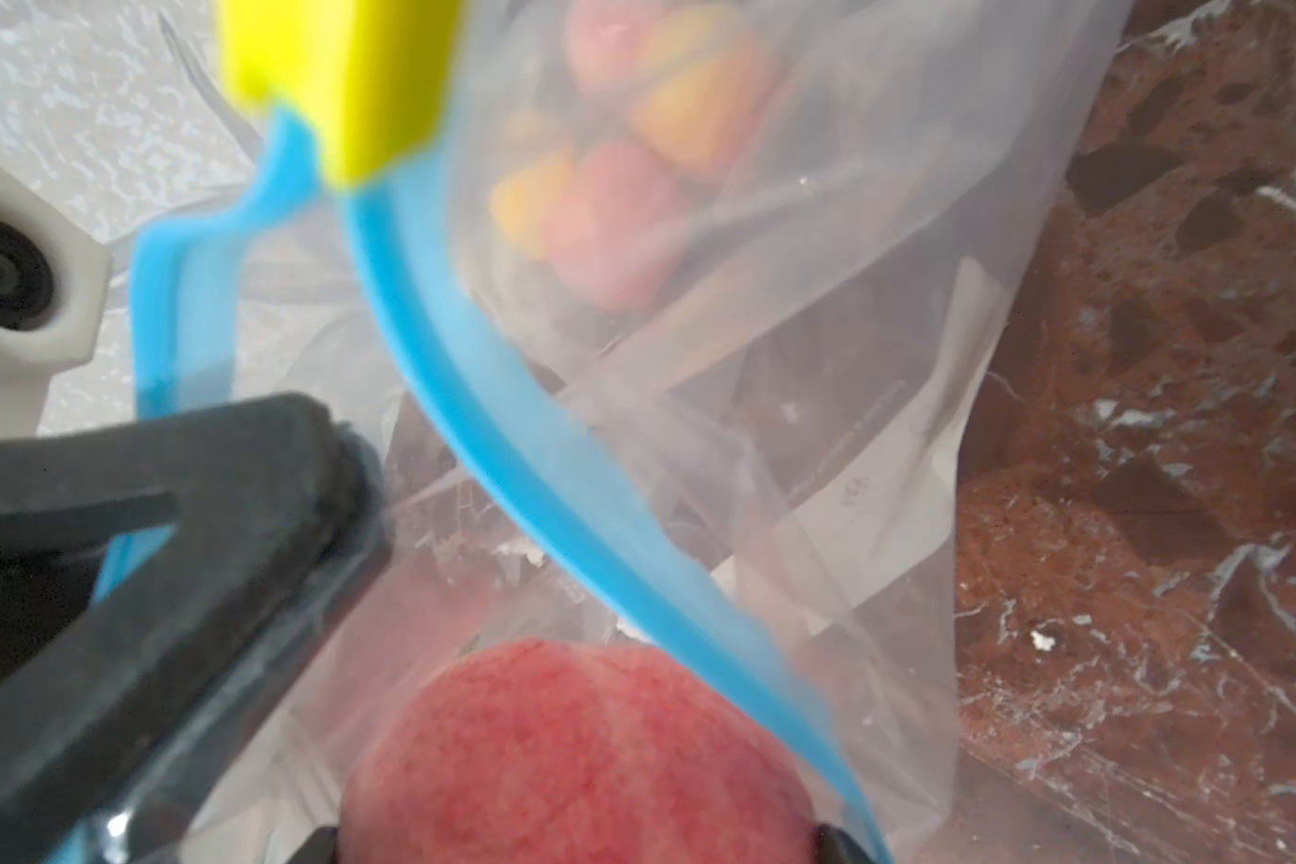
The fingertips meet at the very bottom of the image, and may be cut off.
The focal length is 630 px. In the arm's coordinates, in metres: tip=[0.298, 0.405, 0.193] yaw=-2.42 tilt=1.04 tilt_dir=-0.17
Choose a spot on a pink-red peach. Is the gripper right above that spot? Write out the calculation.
Pink-red peach: at (570, 850)
Where the gripper would land: (576, 853)
Error right in the picture ≈ 0.016 m
Error up in the picture ≈ 0.005 m
Picture right, in the arm's axes = (cos(yaw), sin(yaw)) = (cos(-2.42), sin(-2.42)) = (-0.751, -0.661)
Picture up, in the arm's axes = (-sin(yaw), cos(yaw)) = (0.661, -0.751)
Move = error right · picture right + error up · picture up = 0.016 · (-0.751, -0.661) + 0.005 · (0.661, -0.751) = (-0.009, -0.014) m
Goal = tip + move = (0.298, 0.405) + (-0.009, -0.014) = (0.289, 0.391) m
Distance to move = √((-0.009)² + (-0.014)²) = 0.017 m
Lined up (within 0.02 m)? 0.017 < 0.02, so yes
